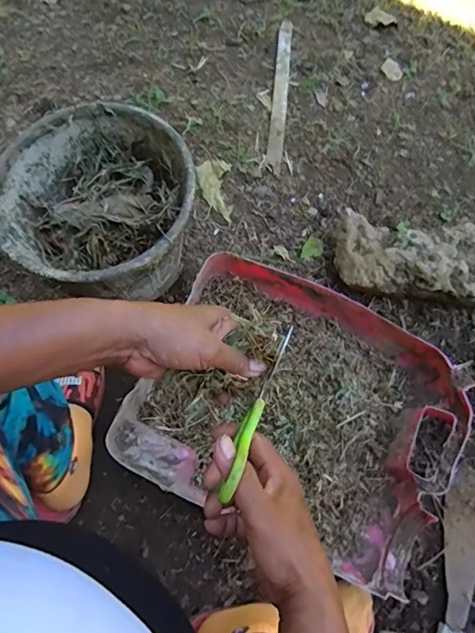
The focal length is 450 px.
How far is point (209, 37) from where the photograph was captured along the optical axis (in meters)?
1.05

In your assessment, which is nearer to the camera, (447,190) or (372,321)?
(372,321)

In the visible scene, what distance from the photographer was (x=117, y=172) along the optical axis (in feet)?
2.16

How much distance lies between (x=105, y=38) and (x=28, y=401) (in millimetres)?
913

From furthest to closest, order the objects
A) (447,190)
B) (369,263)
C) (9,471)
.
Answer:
(447,190) → (369,263) → (9,471)

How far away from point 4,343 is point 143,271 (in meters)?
0.32

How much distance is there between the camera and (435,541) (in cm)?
63.1

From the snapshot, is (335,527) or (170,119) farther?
(170,119)

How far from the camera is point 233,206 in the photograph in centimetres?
83.9

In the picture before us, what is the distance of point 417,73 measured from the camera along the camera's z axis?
40.93 inches

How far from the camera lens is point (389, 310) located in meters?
0.77

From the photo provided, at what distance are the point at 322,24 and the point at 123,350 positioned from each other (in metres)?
1.09

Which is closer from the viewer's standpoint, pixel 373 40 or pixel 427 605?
pixel 427 605

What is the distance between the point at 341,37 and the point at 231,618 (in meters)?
1.20

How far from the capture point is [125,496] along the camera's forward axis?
0.66 m

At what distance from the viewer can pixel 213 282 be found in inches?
29.01

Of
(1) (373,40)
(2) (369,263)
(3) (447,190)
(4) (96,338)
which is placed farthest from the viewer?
(1) (373,40)

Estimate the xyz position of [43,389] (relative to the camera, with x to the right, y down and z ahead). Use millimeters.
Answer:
(-249, 93, 583)

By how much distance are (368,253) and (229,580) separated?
53.0 centimetres

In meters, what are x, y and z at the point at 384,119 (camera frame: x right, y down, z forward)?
(0.317, -0.424, 0.978)

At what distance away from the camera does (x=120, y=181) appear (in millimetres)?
662

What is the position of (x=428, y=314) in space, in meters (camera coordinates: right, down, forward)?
(0.323, -0.003, 0.767)

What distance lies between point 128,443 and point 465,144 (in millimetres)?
891
